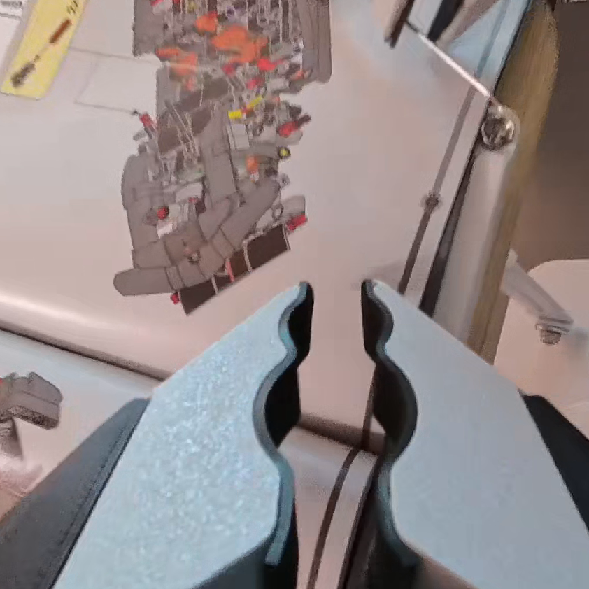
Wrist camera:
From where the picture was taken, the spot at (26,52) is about 242 mm away.
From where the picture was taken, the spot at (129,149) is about 207 mm away.
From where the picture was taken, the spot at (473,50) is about 180 mm away.
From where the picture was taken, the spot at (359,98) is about 186 mm away.
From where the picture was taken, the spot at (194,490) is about 77 mm away.
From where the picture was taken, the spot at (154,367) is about 184 mm away.
